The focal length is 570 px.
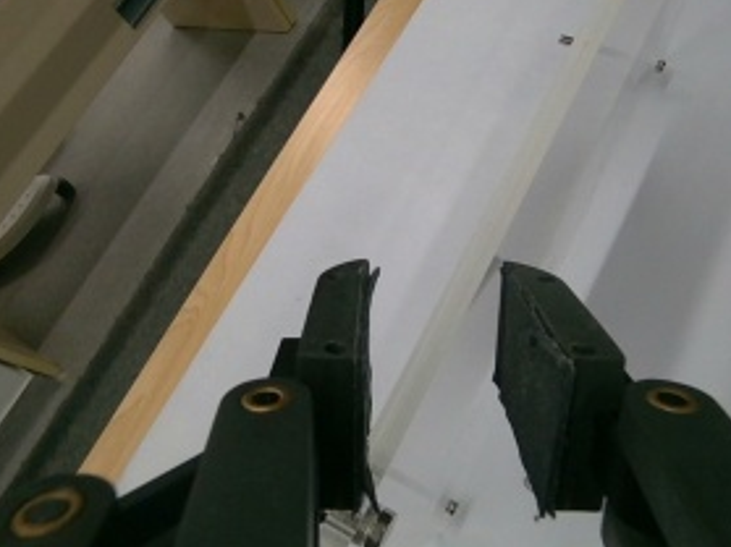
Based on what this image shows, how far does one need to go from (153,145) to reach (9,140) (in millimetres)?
521

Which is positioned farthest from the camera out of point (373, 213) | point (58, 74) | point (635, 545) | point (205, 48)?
point (205, 48)

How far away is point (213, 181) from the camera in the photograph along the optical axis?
1.512 metres

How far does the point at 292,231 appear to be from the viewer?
44.6cm

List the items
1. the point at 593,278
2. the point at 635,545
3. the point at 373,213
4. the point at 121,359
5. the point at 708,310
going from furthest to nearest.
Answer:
1. the point at 121,359
2. the point at 373,213
3. the point at 593,278
4. the point at 708,310
5. the point at 635,545

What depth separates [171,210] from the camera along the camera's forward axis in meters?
1.527

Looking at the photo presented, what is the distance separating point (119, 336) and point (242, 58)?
35.27 inches

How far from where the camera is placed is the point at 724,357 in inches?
11.04

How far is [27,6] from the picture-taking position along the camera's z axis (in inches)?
45.69

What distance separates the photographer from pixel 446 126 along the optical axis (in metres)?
0.428

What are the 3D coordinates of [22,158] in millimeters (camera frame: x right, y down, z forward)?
(-741, -249, 1240)

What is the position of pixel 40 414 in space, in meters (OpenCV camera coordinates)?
(-0.778, 0.340, 1.370)

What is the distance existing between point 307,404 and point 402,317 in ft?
0.984

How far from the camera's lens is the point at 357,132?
467mm

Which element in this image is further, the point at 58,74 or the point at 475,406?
the point at 58,74

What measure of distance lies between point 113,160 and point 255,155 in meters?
0.552

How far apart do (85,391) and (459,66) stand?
4.093ft

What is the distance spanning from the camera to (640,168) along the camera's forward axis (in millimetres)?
347

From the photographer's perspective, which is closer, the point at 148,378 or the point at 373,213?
the point at 373,213

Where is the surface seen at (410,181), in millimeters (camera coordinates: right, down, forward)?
(33, -67, 420)

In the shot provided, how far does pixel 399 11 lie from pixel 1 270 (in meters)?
1.666

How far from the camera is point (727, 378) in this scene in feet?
0.905

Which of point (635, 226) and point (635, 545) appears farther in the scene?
point (635, 226)
